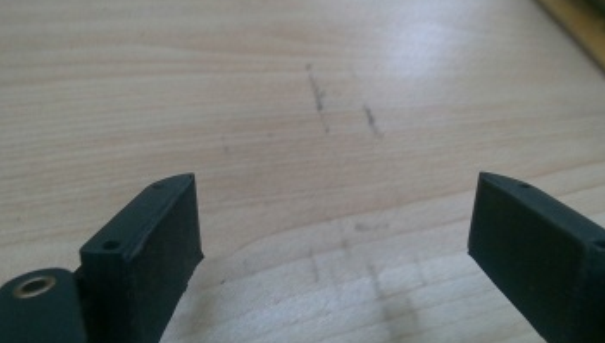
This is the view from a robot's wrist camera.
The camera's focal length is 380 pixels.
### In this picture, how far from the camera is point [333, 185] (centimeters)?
About 14.4 centimeters.

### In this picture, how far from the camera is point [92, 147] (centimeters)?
About 14.3 centimeters.

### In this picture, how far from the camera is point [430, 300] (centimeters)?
About 12.3 centimeters.

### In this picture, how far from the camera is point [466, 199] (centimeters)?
About 14.7 centimeters.

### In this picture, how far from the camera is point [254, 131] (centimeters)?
About 15.4 centimeters.

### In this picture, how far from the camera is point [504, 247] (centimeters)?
About 8.6 centimeters.

